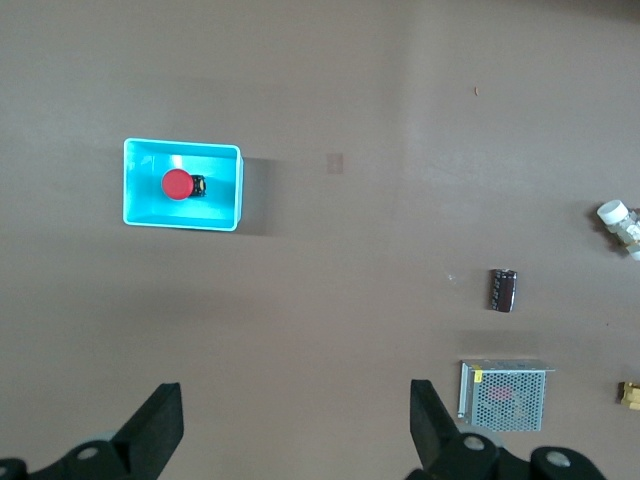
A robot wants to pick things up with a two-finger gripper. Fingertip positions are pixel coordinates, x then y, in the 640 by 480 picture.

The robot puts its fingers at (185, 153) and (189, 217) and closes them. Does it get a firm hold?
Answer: Yes

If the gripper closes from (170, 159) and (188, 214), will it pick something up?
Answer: Yes

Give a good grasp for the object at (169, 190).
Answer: [[182, 207], [186, 163]]

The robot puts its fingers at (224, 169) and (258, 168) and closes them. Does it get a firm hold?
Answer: Yes

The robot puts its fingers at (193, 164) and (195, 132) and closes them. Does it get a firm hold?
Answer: Yes

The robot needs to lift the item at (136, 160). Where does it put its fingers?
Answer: [[189, 158], [190, 137]]

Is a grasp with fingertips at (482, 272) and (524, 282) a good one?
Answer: Yes

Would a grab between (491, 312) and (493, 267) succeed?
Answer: No

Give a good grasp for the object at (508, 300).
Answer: [[498, 314], [502, 265]]

